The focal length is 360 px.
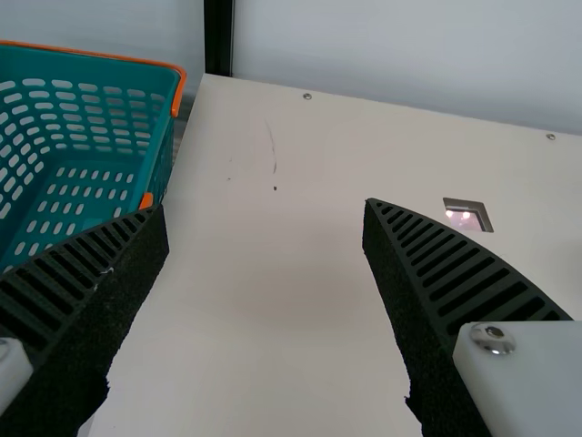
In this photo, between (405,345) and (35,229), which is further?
(35,229)

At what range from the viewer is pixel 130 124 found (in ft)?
1.834

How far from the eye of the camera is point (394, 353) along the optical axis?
345 mm

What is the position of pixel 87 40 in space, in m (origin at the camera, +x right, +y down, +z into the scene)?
(-0.340, -0.288, 0.587)

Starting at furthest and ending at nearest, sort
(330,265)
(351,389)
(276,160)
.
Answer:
1. (276,160)
2. (330,265)
3. (351,389)

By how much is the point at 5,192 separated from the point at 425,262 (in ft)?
1.918

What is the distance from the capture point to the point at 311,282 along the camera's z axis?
37.6 cm

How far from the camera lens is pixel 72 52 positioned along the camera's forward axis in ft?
1.581

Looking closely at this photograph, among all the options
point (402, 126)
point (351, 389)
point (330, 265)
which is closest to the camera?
point (351, 389)

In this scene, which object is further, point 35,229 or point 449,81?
point 449,81

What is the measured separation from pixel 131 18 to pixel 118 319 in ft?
1.986

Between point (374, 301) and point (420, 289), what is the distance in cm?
30.0

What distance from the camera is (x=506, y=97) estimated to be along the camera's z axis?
639 mm

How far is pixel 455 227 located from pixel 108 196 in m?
0.522

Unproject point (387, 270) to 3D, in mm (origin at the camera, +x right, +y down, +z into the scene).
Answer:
(30, 18, 111)

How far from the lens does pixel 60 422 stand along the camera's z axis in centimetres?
7.4

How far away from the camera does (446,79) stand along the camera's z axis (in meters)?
0.617

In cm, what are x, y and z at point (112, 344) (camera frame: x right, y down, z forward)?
(-4.9, 3.6, 9.6)

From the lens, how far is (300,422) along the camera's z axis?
0.974 ft

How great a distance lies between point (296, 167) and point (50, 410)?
1.368 feet

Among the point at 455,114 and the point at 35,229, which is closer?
the point at 35,229

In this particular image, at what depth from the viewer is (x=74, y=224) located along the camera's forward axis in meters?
0.529

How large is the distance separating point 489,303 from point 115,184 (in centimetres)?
61.0
